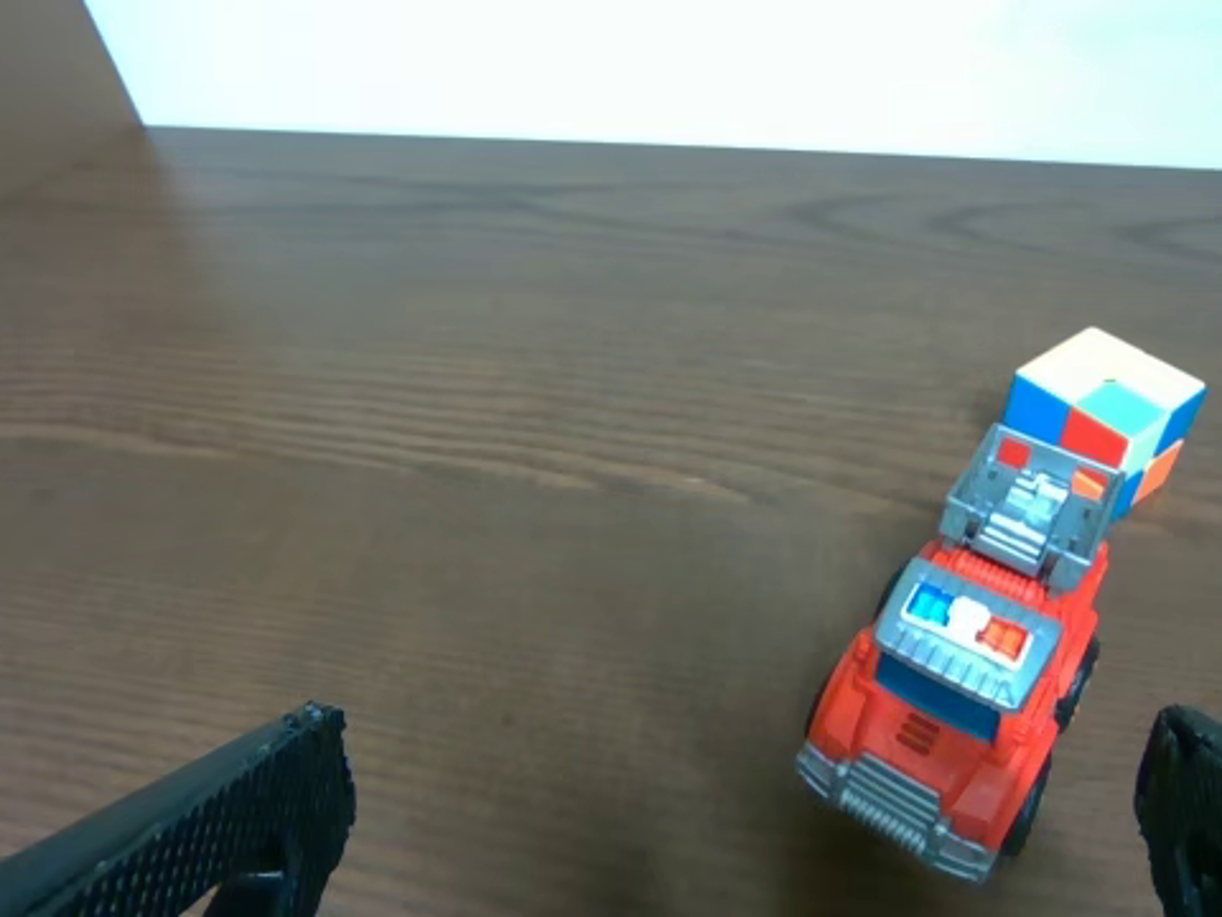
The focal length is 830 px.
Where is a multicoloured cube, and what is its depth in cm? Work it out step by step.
Location: (1101, 398)
Endpoints: (1016, 377), (1175, 456)
Size in pixels = √((1175 - 1016)² + (456 - 377)²) = 178 px
Real size ≈ 6.9 cm
Distance from the camera = focal length × real size / size in pixels = 830 × 6.9 / 178 = 32.2 cm
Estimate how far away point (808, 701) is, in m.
0.263
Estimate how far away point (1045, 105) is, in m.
0.548
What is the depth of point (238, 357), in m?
0.408
